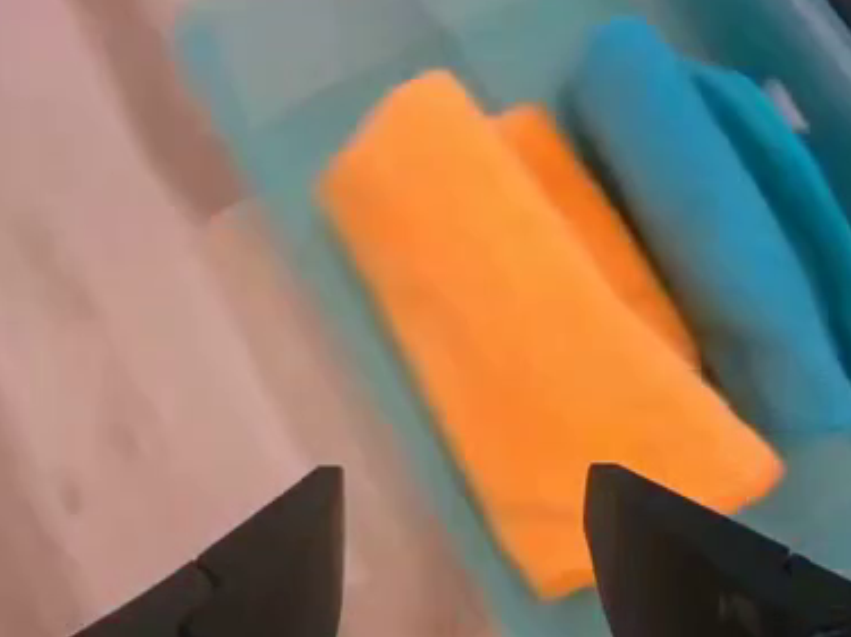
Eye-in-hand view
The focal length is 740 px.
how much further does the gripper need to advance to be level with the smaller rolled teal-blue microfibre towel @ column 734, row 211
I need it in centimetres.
roughly 15 centimetres
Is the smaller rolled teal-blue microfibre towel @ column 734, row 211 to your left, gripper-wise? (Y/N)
N
